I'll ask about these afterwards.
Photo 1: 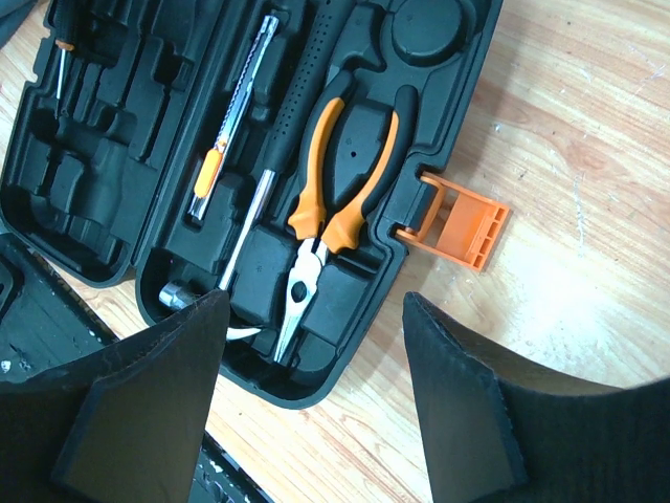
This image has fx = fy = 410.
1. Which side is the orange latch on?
Right
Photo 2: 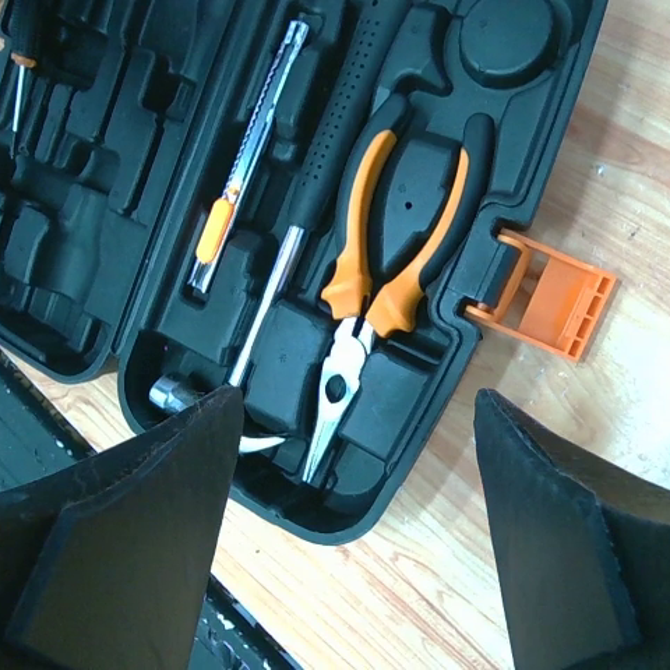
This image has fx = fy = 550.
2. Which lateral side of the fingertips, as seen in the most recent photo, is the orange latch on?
Right
